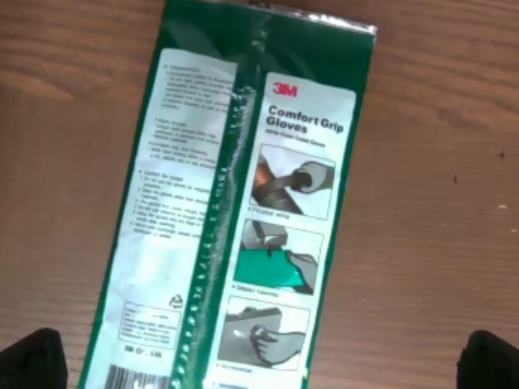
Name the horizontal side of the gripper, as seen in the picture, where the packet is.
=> left
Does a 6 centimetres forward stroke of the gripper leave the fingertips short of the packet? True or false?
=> True.
